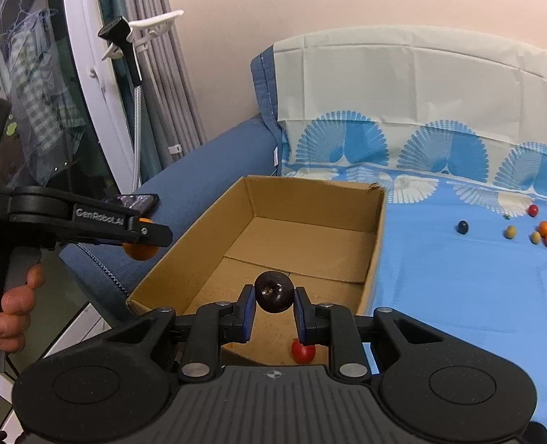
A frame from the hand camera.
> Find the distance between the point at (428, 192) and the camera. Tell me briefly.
Approximately 58.9cm.
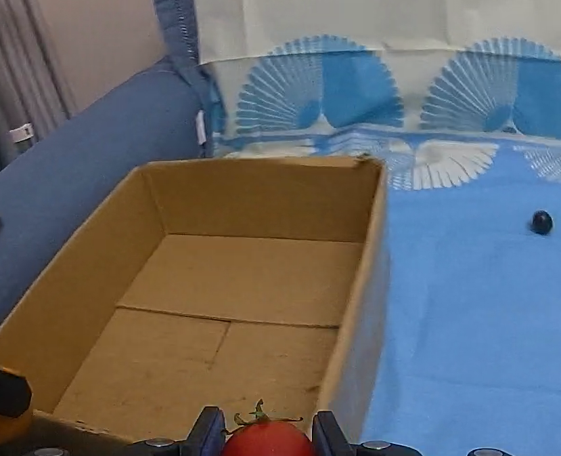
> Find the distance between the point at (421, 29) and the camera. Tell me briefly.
Approximately 69.5cm.
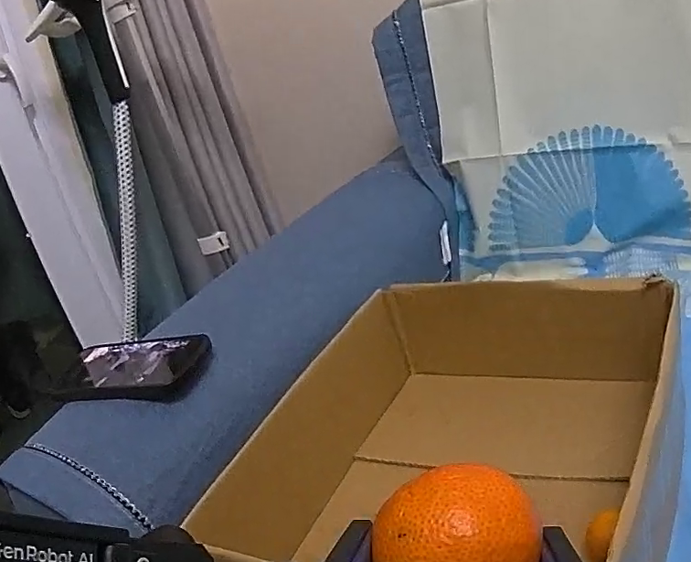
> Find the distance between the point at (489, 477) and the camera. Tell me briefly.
Approximately 12.4cm.
